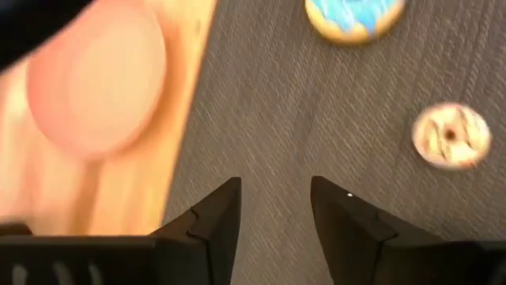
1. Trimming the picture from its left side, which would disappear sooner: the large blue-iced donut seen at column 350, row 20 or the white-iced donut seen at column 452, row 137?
the large blue-iced donut
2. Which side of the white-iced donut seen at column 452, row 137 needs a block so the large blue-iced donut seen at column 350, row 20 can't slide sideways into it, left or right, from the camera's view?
left
